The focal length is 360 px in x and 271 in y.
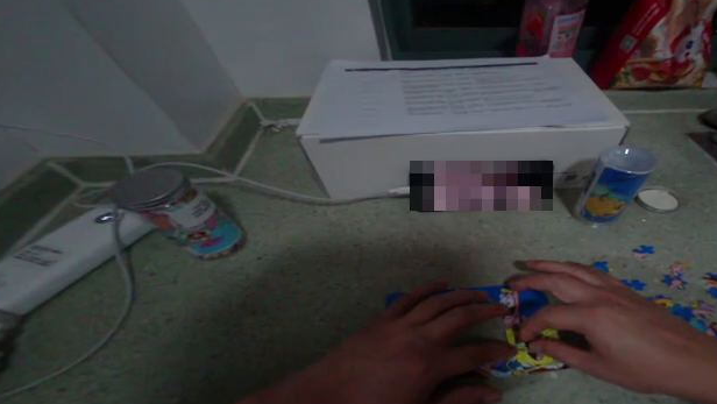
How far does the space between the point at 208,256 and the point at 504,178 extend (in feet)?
1.105

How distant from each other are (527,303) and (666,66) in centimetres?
50.5

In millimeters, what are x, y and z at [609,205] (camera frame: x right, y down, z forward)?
(258, 4, 323)

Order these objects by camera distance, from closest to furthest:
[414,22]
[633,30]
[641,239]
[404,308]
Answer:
[404,308] < [641,239] < [633,30] < [414,22]

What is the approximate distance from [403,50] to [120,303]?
581 millimetres

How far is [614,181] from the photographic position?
293 millimetres

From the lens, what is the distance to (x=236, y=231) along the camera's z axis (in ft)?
1.472

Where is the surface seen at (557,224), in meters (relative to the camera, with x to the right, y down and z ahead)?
(0.226, 0.036, 0.375)

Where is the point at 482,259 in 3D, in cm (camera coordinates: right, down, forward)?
(12.7, 8.1, 36.1)

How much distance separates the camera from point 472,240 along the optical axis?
0.385 metres

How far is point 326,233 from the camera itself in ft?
1.455

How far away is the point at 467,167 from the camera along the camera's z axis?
409 mm

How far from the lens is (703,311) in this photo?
10.05 inches

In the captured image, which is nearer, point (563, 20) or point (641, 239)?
point (641, 239)

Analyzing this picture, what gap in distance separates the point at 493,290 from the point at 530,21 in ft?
1.578

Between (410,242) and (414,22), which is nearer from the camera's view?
(410,242)

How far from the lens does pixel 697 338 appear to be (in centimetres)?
18.2

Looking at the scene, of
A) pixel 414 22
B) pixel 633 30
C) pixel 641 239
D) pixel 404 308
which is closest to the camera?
pixel 404 308

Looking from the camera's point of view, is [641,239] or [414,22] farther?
[414,22]

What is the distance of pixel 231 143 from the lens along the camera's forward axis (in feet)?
1.898

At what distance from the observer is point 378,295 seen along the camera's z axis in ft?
1.179

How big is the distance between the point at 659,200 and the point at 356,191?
14.76 inches

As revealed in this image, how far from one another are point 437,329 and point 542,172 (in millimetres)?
263
